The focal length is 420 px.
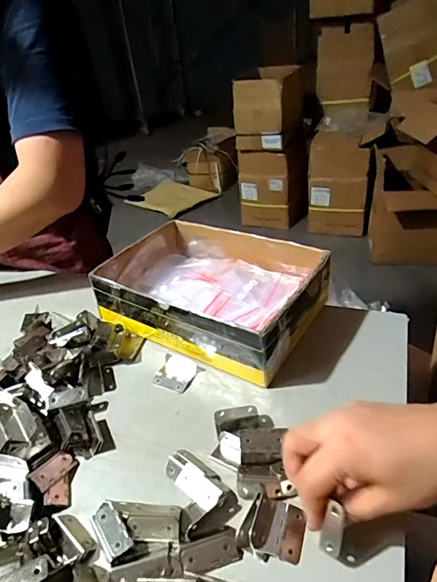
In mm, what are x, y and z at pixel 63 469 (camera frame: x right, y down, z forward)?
(-139, 160, 379)

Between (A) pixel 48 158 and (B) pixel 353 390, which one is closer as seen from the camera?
(B) pixel 353 390

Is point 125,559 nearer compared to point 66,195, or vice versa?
point 125,559

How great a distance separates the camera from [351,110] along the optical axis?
6.782 feet

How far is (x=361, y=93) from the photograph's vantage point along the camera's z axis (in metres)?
2.085

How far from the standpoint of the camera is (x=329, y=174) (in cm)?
204.7

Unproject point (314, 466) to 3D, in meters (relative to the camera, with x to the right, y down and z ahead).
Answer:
(0.065, 0.118, 0.285)

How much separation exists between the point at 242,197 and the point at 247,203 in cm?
5.1

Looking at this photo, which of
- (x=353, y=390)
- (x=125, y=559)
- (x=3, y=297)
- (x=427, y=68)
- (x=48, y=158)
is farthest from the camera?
(x=427, y=68)

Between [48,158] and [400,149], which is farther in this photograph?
[400,149]

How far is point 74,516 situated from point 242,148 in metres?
2.014

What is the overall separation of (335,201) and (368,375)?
1.821 metres

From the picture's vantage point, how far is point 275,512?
13.08 inches

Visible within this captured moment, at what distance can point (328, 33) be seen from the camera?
189.8 cm

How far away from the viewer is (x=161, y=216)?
2469mm

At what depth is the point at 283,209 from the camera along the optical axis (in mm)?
2249

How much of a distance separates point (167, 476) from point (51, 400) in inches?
5.80

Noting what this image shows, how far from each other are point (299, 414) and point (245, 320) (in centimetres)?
12.2

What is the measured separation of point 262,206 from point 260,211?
3.6cm

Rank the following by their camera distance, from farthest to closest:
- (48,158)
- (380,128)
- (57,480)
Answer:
(380,128) > (48,158) > (57,480)

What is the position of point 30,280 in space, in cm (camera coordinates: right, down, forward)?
(-29.4, -1.6, 66.3)

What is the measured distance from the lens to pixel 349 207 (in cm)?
211.2

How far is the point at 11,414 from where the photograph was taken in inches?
15.77
